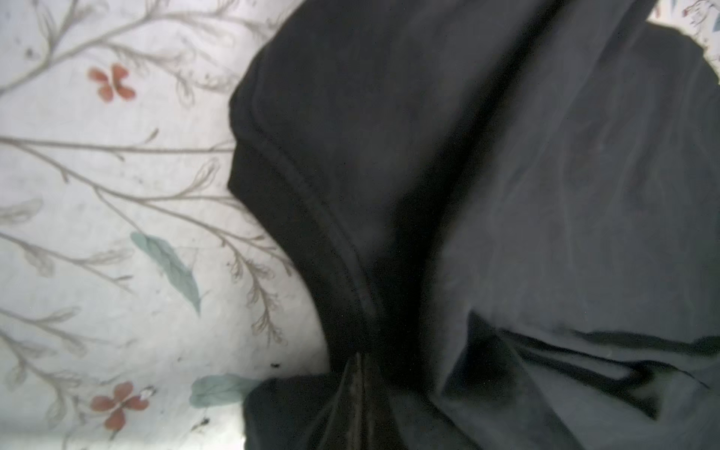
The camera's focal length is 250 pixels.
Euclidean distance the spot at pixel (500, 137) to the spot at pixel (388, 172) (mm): 47
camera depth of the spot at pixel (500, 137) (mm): 103
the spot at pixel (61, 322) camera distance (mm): 83
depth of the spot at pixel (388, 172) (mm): 109
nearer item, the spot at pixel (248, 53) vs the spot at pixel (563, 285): spot at pixel (248, 53)
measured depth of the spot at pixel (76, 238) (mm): 83
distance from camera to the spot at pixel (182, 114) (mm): 92
